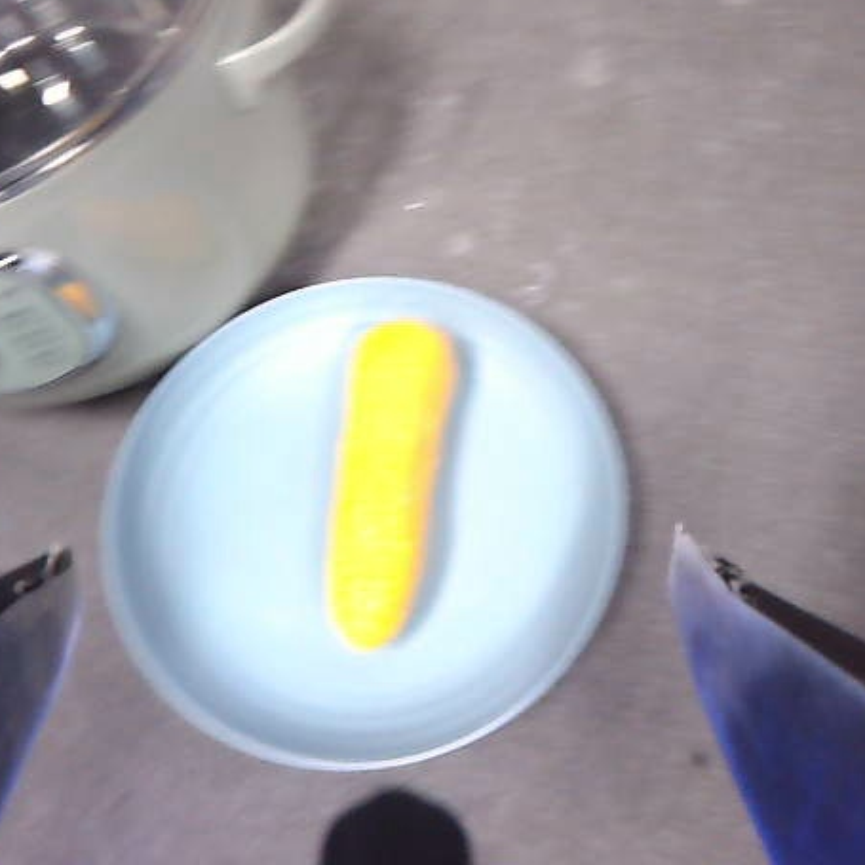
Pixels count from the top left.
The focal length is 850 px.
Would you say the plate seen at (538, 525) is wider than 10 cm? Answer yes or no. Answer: Yes
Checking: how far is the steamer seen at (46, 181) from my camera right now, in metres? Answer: Roughly 0.287 m from the viewpoint.
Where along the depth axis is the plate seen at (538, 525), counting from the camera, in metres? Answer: About 0.330 m from the camera.
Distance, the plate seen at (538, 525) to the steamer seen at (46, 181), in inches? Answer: My estimate is 8.5 in.
